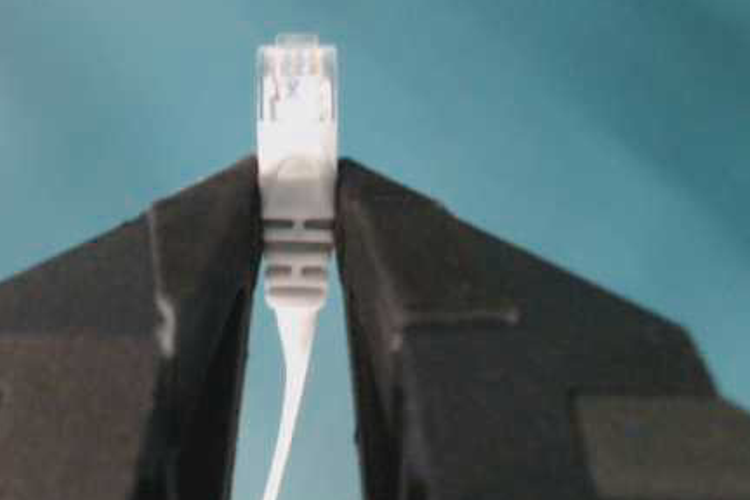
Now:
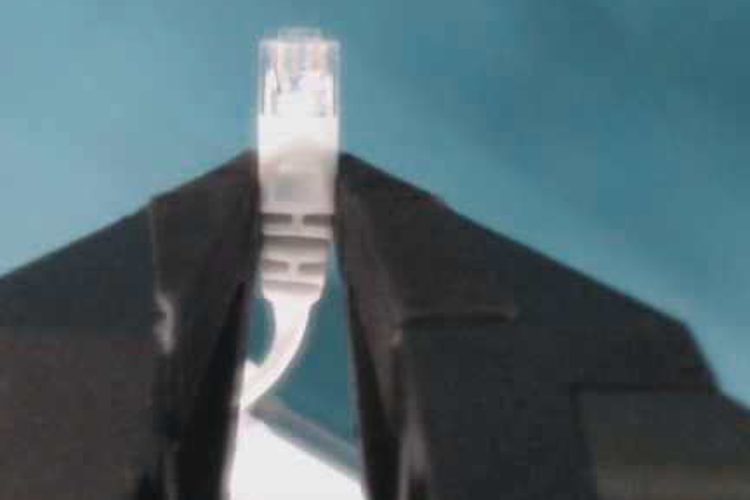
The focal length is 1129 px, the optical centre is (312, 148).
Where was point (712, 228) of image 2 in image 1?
out of view
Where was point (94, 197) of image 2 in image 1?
hidden
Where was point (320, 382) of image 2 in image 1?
hidden
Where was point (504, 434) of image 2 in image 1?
on the gripper
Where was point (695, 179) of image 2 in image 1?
out of view
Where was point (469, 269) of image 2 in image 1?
on the gripper
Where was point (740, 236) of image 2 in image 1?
out of view
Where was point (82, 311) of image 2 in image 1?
on the gripper
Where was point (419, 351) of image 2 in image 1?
on the gripper
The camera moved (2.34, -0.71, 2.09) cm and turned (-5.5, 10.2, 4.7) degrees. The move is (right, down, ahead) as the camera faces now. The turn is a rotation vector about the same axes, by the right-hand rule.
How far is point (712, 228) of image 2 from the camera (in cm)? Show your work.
Match in image 1: out of view, so can't triangulate
Depth by eye ≈ 21.5 cm
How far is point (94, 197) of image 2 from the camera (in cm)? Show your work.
Match in image 1: hidden, so can't triangulate
Depth by eye ≈ 22.2 cm
